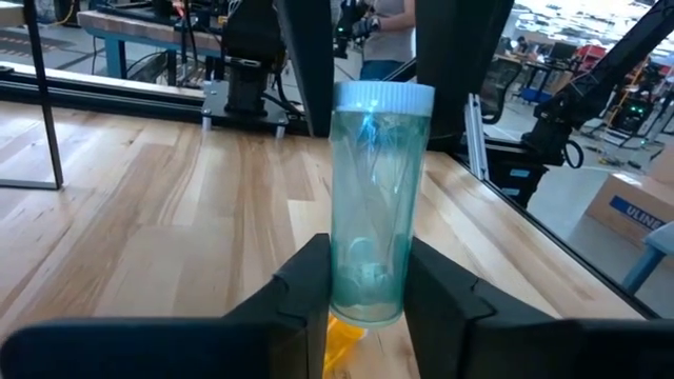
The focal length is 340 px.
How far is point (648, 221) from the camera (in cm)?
248.3
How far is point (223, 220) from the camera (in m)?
0.314
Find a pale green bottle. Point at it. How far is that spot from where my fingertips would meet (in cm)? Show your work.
Where the fingertips would meet: at (370, 251), depth ≈ 11.0 cm
Pale green bottle: at (376, 200), depth ≈ 8.7 cm
Forward = object depth - fingertip depth = 8.7 - 11.0 = -2.3 cm
Right of the fingertips ≈ -0.1 cm
Down from the fingertips ≈ -1.7 cm
Straight-line distance = sqrt(forward^2 + right^2 + down^2) = sqrt((-2.3)^2 + (-0.1)^2 + (-1.7)^2) = 2.9 cm
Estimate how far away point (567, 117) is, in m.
0.663
